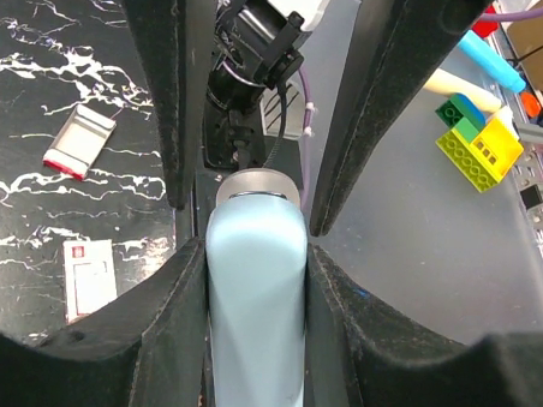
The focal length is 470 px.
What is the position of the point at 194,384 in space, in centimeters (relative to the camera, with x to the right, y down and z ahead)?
(-1.9, 4.4, 11.5)

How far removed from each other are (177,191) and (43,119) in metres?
0.36

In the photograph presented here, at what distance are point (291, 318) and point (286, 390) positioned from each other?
0.03m

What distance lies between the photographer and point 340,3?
699mm

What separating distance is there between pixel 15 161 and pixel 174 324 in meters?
0.39

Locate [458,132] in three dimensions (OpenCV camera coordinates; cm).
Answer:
(25.7, -9.8, 64.8)

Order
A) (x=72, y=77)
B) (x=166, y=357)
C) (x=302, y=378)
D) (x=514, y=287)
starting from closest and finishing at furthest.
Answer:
(x=166, y=357)
(x=302, y=378)
(x=72, y=77)
(x=514, y=287)

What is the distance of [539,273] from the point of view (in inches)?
25.76

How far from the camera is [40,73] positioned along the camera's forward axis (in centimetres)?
45.3

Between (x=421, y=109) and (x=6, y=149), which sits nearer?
(x=6, y=149)

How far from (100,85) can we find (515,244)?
573 mm

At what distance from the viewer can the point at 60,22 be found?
48.5 cm

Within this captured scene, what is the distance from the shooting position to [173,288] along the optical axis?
0.10 meters

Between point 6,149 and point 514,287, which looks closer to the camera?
point 6,149

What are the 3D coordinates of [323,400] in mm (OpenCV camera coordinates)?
(12, 44, 105)

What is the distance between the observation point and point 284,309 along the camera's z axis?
5.19 inches

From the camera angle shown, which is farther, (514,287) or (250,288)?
(514,287)

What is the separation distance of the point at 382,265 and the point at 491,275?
175 millimetres

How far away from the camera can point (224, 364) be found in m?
0.14

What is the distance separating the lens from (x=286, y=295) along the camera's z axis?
130mm

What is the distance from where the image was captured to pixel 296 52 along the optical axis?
0.43m

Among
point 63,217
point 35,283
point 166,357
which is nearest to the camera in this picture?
point 166,357

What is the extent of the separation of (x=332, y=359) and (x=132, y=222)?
1.211 ft
